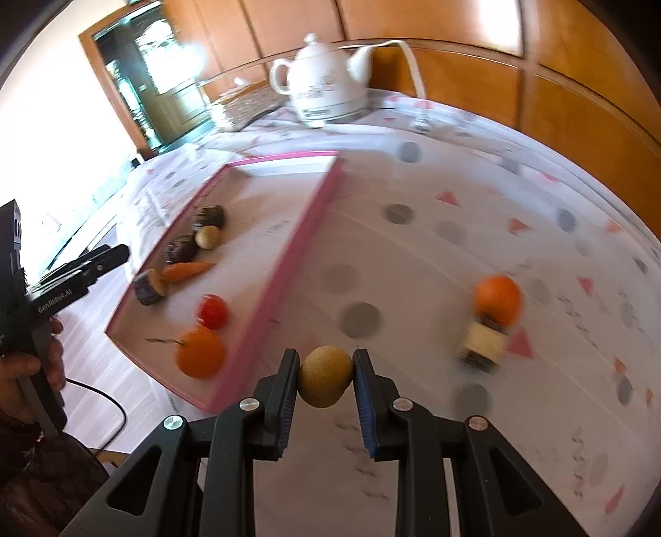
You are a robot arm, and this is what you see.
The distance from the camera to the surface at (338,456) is 0.135 meters.
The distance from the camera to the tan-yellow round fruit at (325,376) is 0.101 meters.
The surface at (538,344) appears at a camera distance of 0.143 meters.
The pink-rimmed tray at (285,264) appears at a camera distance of 0.201 meters.
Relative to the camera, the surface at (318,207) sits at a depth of 0.241 meters.
